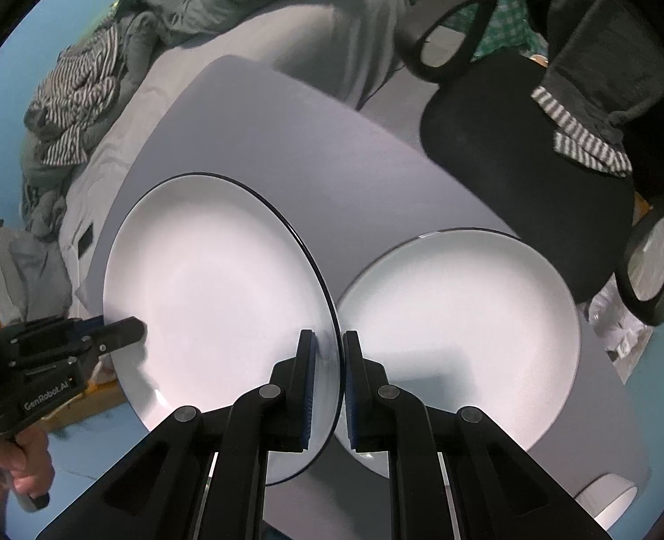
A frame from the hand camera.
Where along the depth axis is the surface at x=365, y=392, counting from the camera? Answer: 82 mm
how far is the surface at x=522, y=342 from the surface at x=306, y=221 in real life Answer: 175 mm
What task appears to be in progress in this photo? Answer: The gripper appears to be handling one of two plates at the table.
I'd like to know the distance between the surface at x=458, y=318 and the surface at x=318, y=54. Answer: 746 mm
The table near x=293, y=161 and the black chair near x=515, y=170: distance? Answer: 370 mm
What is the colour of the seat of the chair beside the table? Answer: The seat of the chair is black.
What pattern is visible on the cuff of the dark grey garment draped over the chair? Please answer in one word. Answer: Striped
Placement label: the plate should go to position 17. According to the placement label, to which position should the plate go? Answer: The plate should go to position 17.
